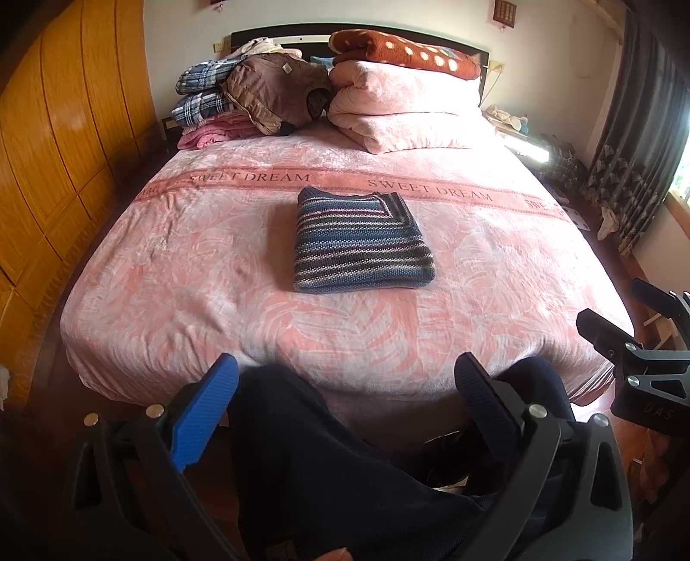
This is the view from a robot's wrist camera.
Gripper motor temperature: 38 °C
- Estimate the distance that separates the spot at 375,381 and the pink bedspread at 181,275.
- 45.3 centimetres
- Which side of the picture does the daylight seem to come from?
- The right side
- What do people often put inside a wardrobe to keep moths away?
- Mothballs or cedar blocks
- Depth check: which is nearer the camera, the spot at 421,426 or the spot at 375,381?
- the spot at 375,381
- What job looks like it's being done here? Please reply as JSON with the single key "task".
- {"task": "folding a knitted garment on a bed"}
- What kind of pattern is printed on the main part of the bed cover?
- It has a pattern of large, pale leaves.
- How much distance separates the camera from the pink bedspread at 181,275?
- 50.2 centimetres
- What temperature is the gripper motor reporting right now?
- 38 °C
